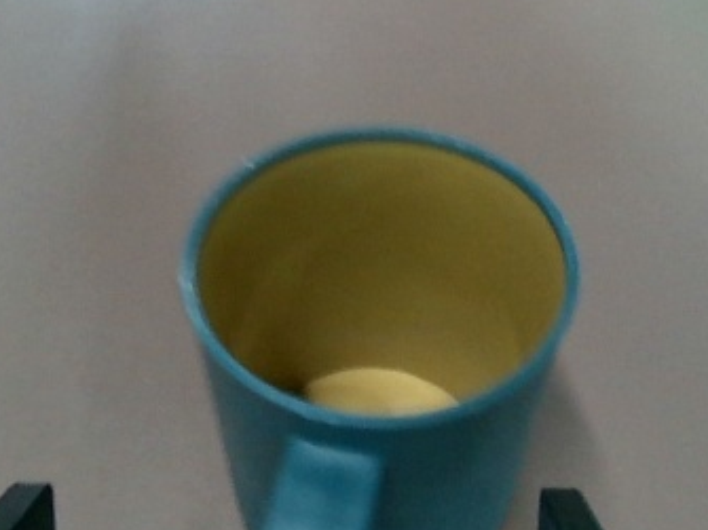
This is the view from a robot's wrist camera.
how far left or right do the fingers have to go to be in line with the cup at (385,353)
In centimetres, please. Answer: About 2.1cm right, I think.
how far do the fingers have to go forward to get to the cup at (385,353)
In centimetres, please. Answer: Approximately 8.9cm.
